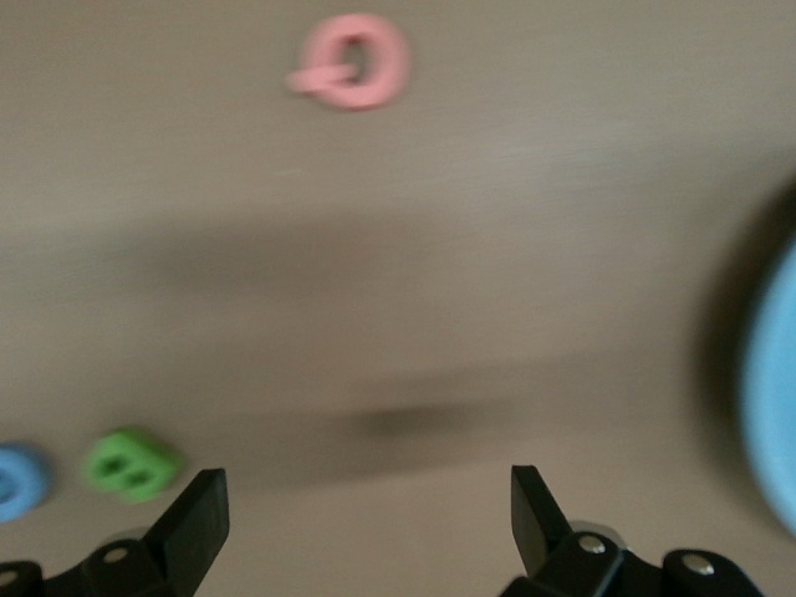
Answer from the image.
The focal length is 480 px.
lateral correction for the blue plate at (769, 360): right: 15.4 cm
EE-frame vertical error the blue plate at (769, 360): up: 3.4 cm
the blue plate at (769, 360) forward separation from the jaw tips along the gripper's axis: 2.4 cm
